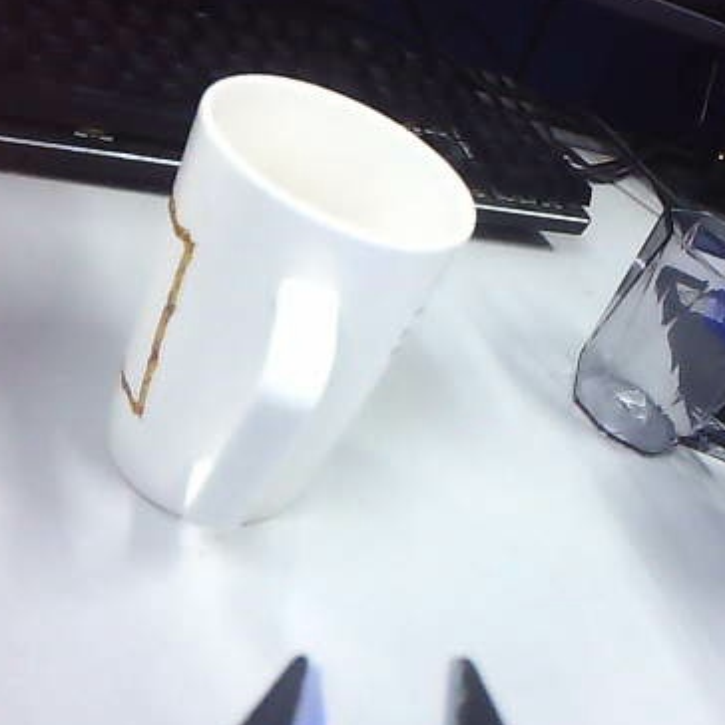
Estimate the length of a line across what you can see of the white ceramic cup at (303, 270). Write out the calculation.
Real size: about 13.5 cm
Edge pixels: (228, 527), (355, 99)
Size in pixels = sqrt((355 - 228)^2 + (527 - 99)^2) = 446 px
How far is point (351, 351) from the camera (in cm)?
25.3
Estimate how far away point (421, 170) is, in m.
0.28
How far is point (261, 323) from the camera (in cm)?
23.8
